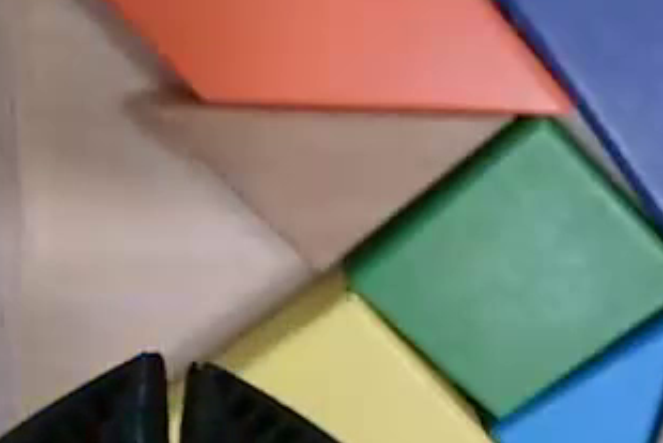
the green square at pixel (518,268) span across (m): 0.042
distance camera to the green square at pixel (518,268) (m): 0.163
